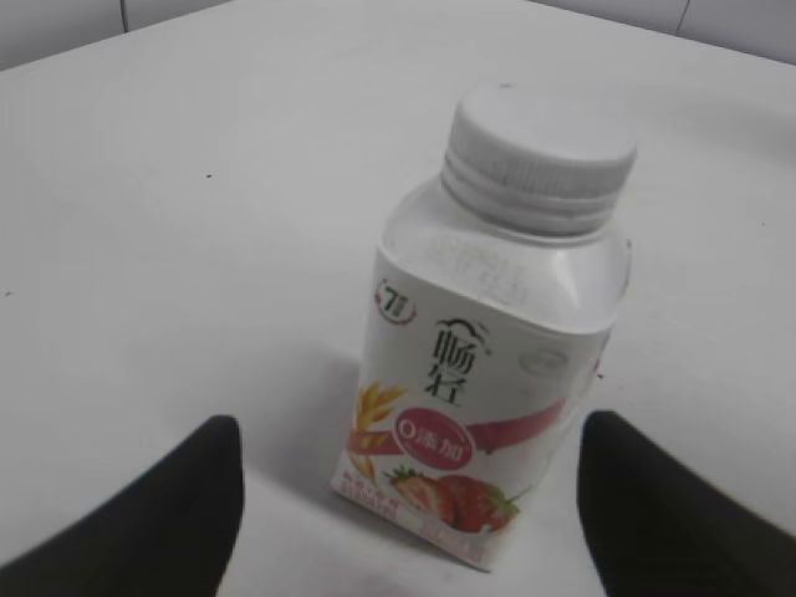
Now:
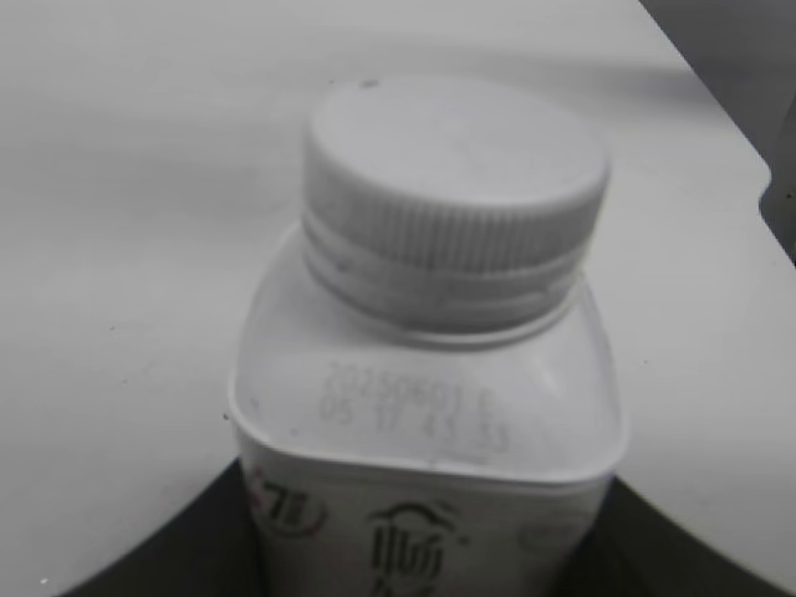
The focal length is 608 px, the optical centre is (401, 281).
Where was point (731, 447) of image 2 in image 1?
out of view
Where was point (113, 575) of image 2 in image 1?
on the gripper
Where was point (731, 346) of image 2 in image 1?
out of view
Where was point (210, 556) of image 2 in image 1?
on the gripper
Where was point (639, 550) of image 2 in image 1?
on the gripper
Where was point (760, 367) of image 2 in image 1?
out of view
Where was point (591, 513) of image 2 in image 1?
on the gripper
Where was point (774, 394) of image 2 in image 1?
out of view
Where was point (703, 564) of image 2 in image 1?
on the gripper
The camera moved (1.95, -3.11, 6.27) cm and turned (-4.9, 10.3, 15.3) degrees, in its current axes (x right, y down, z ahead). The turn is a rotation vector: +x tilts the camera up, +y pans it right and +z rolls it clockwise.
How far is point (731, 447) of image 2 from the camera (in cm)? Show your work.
Match in image 1: out of view, so can't triangulate
Depth ~ 18.6 cm
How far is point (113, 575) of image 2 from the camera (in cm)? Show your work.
Match in image 1: it moves with the camera, so can't triangulate
Depth ~ 7.0 cm
